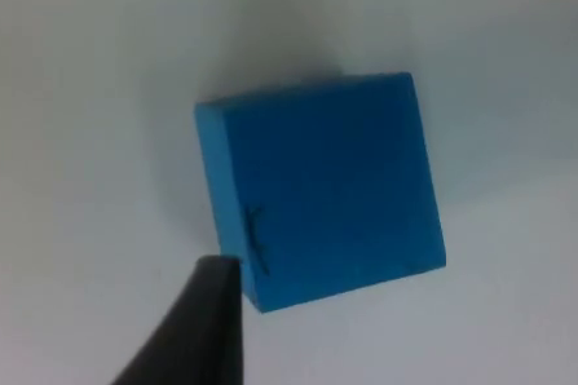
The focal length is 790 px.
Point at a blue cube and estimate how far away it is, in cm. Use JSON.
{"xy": [317, 187], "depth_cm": 18.8}
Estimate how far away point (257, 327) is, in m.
0.235
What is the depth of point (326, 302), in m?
0.240
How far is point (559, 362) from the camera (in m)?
0.255
